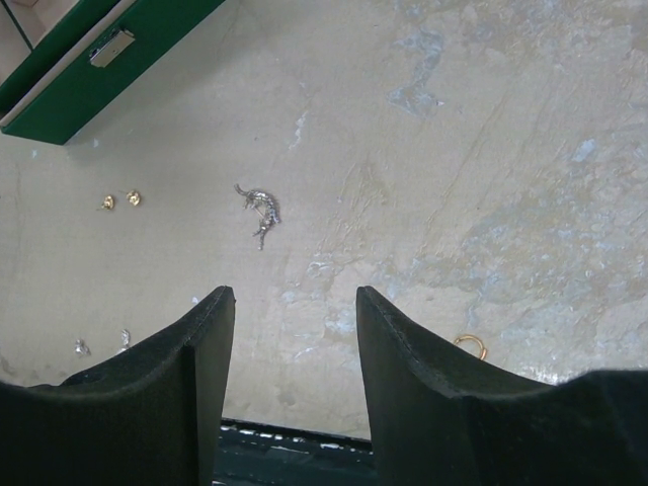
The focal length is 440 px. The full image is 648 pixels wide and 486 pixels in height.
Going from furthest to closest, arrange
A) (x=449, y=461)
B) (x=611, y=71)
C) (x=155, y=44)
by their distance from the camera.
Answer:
(x=155, y=44) → (x=611, y=71) → (x=449, y=461)

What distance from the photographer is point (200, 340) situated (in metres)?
0.10

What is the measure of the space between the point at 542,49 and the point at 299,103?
164 millimetres

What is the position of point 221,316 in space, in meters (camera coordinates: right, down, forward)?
(-0.028, 0.020, 0.118)

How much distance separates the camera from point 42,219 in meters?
0.39

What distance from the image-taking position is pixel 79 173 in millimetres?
380

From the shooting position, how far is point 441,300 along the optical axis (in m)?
0.31

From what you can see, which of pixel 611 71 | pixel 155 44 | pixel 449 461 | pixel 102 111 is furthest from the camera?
pixel 102 111

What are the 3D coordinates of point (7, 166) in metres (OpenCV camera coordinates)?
(-0.303, -0.073, 0.401)

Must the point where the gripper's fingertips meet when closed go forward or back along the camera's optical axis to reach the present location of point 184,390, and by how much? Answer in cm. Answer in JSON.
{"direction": "back", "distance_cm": 6.7}

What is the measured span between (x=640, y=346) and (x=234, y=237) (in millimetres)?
284

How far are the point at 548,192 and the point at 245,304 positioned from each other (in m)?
0.23

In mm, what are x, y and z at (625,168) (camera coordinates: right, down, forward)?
(185, -46, 280)

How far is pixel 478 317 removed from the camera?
30.4cm

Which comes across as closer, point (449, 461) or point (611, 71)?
point (449, 461)

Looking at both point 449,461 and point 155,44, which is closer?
point 449,461

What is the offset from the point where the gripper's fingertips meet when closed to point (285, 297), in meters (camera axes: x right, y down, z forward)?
(-0.020, 0.024, 0.189)

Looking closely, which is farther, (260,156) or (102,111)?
(102,111)

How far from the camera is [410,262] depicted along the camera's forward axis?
1.029ft

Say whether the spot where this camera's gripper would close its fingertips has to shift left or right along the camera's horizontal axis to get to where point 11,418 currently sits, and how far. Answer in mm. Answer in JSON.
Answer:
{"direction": "left", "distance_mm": 18}

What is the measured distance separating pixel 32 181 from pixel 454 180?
1.218 feet

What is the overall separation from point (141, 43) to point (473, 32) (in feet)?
0.79

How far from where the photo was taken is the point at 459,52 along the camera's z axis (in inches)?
11.81

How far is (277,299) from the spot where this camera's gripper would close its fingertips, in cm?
19.4

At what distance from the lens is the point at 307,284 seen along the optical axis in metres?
0.33

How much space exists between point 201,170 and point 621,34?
0.30 m

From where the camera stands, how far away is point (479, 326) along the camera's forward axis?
0.30 m
